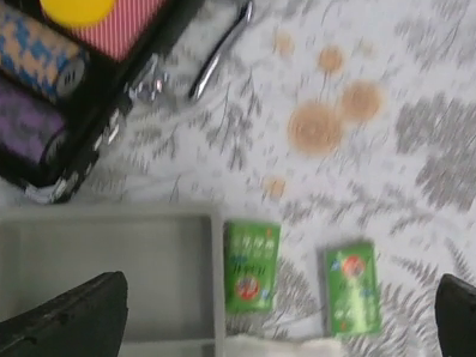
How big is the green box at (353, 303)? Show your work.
Real span ≈ 6.0 cm
Opposite edges: (349, 246), (356, 335)
Apparent span = sqrt((356 - 349)^2 + (335 - 246)^2) = 89 px
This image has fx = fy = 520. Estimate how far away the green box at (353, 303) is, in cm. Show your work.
Distance from the camera = focal length * real span / apparent span = 520 * 6.0 / 89 = 35.1 cm
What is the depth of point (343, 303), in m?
0.348
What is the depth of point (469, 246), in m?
0.380
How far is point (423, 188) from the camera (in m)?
0.381
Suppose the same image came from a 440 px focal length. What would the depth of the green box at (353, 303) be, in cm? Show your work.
Distance from the camera = focal length * real span / apparent span = 440 * 6.0 / 89 = 29.7 cm
